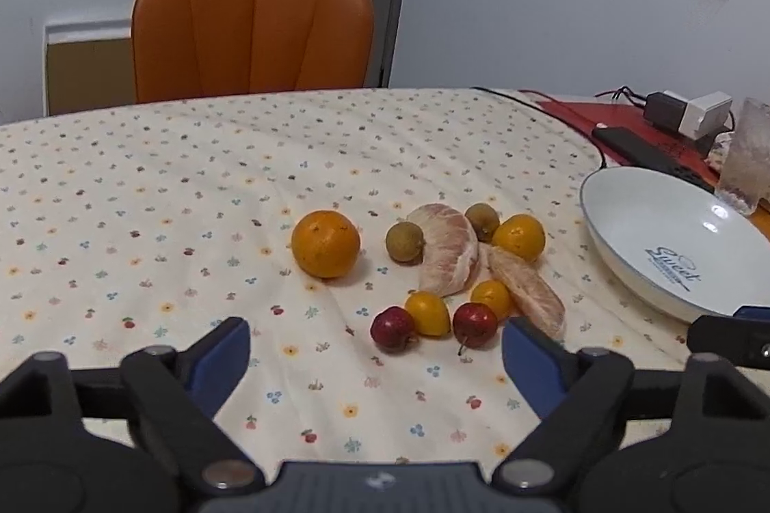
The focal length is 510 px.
In photo terms, if a rope tied to the white bowl at x=686, y=253 is pulled leftwards, does the white bowl at x=686, y=253 move away from the centre or toward the centre? Toward the centre.
In a top-bottom mirrored copy of this photo, which side shows the white bowl at x=686, y=253, left or right? Right.
